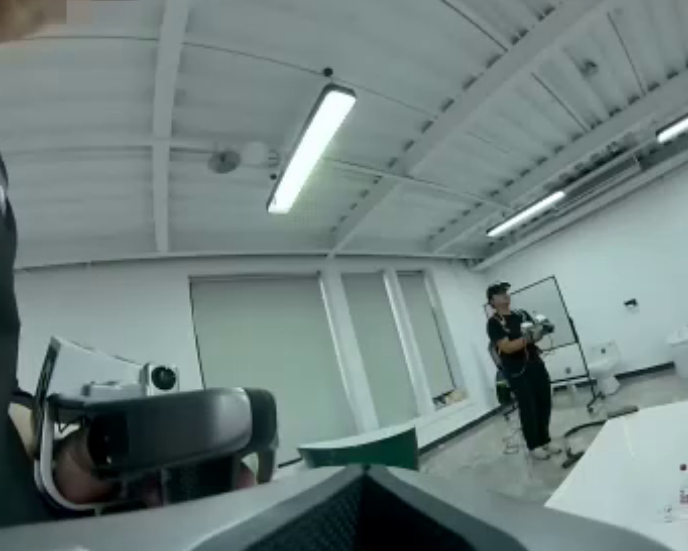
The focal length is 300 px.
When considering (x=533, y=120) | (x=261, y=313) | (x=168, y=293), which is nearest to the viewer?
(x=533, y=120)

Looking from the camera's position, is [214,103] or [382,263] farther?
[382,263]

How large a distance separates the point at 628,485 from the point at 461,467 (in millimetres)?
2158

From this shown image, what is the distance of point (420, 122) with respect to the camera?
2.42 metres

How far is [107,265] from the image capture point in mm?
2986

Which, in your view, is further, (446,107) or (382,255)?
(382,255)

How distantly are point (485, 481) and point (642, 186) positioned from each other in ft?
15.19

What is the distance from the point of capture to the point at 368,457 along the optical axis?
102.50 inches

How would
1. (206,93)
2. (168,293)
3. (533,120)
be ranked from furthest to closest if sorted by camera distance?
(168,293) > (533,120) > (206,93)

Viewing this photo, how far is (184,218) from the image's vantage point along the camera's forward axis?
2.89m

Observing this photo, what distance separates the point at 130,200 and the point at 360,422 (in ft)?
11.17

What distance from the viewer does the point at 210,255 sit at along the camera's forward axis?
3.53m

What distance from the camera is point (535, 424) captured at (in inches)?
92.36

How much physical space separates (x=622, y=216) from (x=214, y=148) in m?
5.27

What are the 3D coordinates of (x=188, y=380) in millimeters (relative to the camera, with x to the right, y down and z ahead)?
(-1662, 1066, 2954)

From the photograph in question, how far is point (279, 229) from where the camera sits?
353.9 centimetres

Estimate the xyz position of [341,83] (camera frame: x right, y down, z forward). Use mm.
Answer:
(-33, -1309, 1951)

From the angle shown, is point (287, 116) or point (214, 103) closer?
point (214, 103)

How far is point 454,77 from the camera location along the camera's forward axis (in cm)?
201.7

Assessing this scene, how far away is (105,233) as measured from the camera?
8.814 feet

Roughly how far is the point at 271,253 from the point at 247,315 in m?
0.79

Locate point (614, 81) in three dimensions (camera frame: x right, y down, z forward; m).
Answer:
(2.420, -1.911, 2.004)

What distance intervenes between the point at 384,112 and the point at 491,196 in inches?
92.42
